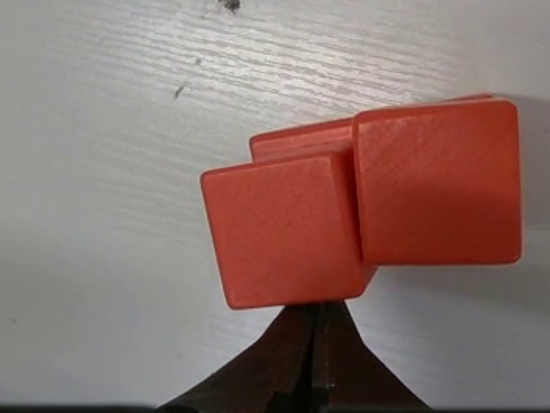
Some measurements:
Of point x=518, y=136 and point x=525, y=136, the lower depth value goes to point x=518, y=136.
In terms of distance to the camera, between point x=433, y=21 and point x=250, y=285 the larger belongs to point x=433, y=21.
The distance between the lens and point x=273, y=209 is 0.122 m.
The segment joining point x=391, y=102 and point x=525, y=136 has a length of 0.037 m.
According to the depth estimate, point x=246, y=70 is 0.179 m from the camera.
